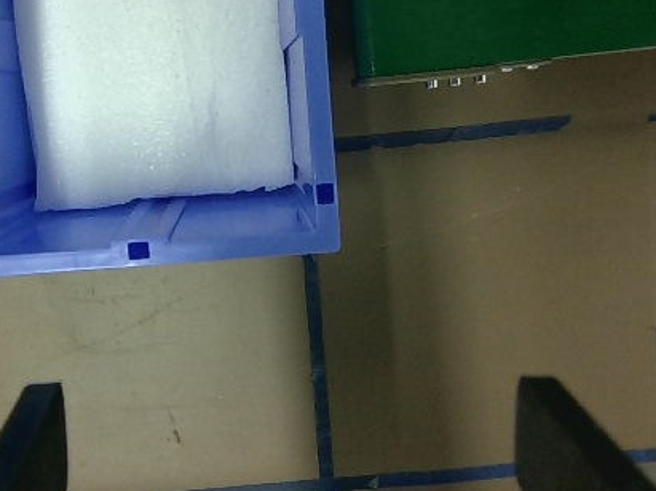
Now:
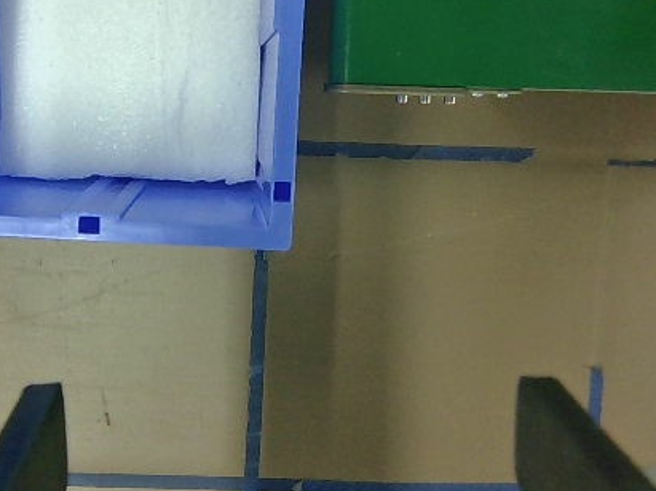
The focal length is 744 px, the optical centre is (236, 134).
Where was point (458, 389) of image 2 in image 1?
[525, 367]
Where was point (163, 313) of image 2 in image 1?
[220, 326]
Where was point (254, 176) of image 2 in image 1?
[293, 179]
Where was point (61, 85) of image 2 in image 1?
[92, 114]
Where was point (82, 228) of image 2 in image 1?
[132, 255]
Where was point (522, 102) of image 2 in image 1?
[553, 71]
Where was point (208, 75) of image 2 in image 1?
[234, 86]
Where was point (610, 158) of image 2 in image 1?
[649, 116]
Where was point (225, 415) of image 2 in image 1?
[294, 419]
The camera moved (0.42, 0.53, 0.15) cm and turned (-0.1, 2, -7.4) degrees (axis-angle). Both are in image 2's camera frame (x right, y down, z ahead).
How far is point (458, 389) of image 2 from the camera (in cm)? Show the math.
Match in image 1: (525, 367)
Lens distortion: small
Corrected for the turn = (525, 367) rotated by (0.1, -2, 7.4) degrees = (464, 396)
Shift in y = 396 - 389 = 7 px, too small to triangulate
Depth ~ 53.8 cm
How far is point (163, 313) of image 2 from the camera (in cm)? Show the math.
Match in image 1: (220, 326)
Lens distortion: small
Corrected for the turn = (220, 326) rotated by (0.1, -2, 7.4) degrees = (170, 320)
Shift in x = 170 - 163 = 7 px, too small to triangulate
Depth ~ 52.6 cm
